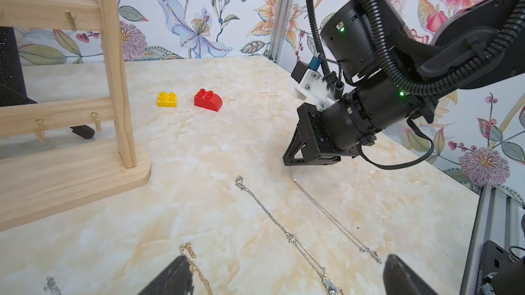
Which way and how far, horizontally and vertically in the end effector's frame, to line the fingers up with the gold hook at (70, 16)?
left: 18.1 cm / up: 9.2 cm

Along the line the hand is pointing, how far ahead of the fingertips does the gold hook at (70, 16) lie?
14.8 cm

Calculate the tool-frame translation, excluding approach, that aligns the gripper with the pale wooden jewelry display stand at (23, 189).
left: 27.2 cm / down: 5.7 cm

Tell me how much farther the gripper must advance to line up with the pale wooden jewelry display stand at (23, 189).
12.2 cm

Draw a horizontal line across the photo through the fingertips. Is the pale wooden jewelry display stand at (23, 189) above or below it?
above

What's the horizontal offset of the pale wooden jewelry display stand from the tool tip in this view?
left: 27.2 cm

